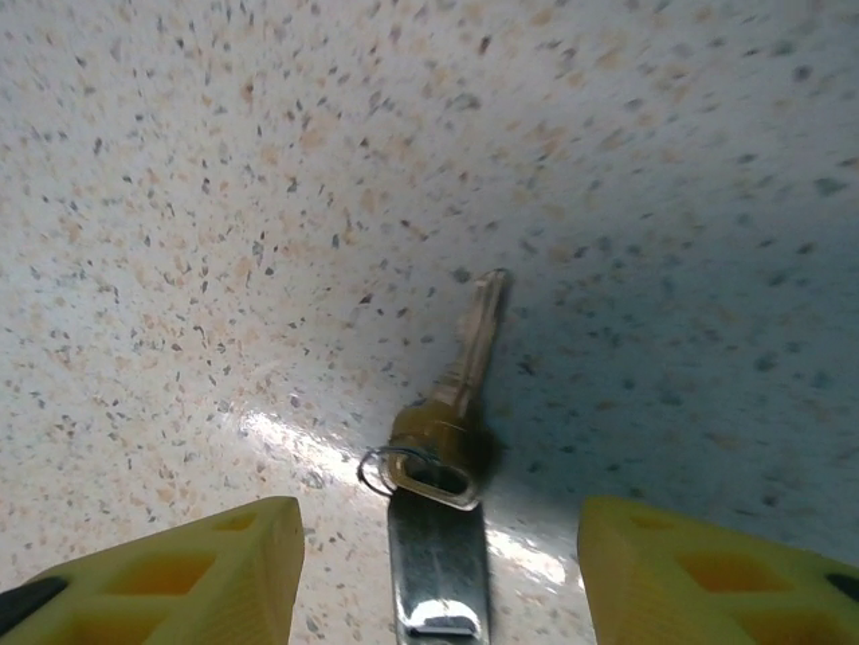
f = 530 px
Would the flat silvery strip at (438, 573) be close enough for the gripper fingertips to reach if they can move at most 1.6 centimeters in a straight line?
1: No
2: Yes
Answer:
1
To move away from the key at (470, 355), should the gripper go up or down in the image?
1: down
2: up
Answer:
1
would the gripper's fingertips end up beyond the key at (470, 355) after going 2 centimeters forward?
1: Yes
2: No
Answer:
2
